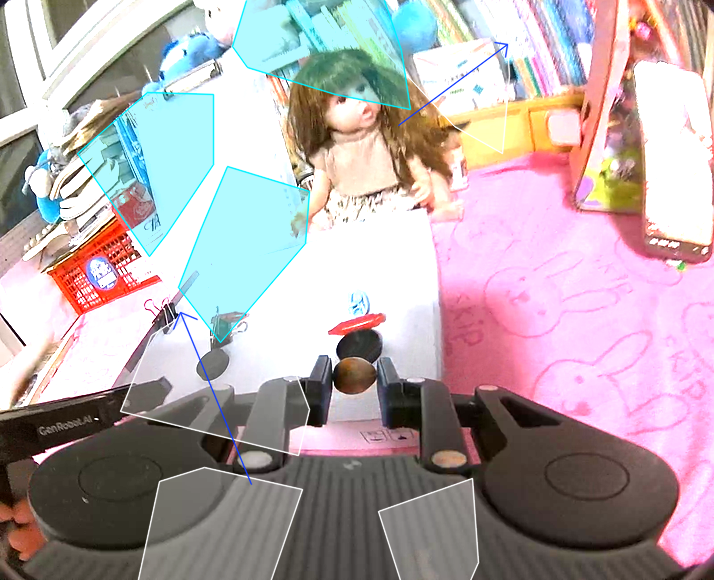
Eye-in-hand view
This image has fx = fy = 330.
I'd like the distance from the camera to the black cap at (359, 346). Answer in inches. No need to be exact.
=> 9
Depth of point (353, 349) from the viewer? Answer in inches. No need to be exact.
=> 9
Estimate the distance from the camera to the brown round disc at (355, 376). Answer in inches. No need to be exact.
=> 5
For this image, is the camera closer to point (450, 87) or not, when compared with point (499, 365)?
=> no
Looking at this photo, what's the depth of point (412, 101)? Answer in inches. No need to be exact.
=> 14
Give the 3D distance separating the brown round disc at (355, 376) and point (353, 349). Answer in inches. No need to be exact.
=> 4
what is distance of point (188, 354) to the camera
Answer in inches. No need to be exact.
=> 12
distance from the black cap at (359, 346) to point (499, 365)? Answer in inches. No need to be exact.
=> 4
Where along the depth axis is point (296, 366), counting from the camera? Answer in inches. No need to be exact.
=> 10
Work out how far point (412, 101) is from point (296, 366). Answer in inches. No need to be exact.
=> 12
